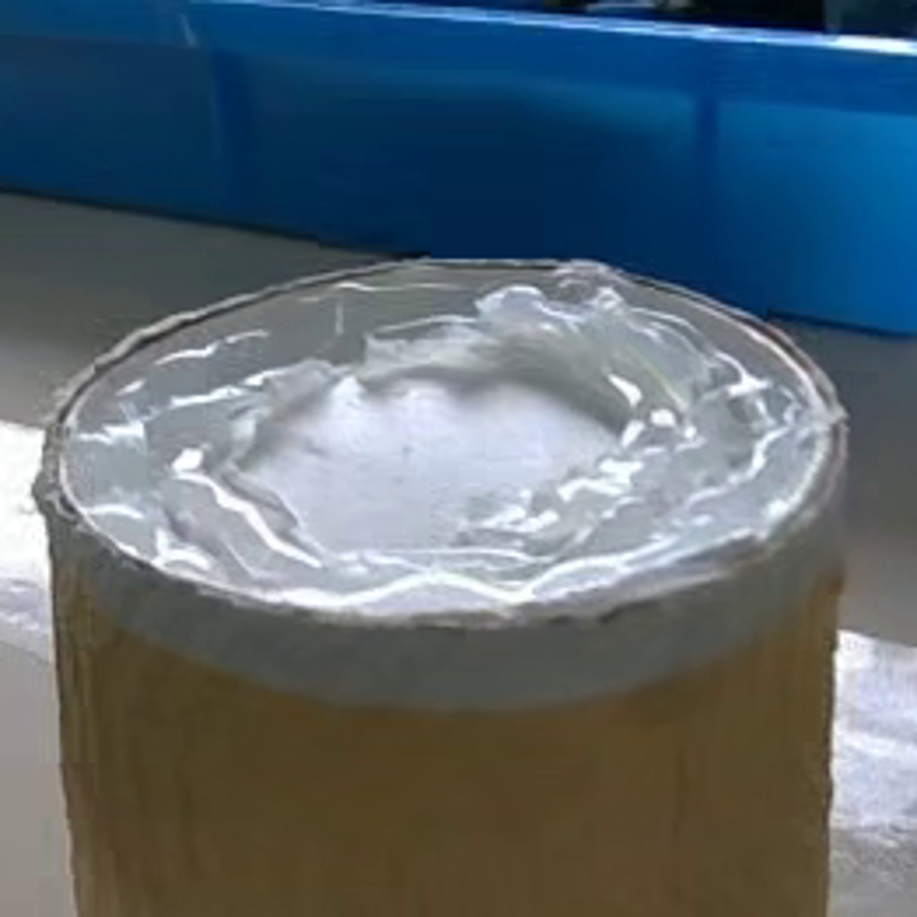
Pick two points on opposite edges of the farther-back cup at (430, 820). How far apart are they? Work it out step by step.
True size ~ 5.5 cm
Edges: (68, 820), (827, 820)
Size in the image = 827 - 68 = 759 px
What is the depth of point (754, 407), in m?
0.10
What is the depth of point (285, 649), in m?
0.08
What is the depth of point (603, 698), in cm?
8.1
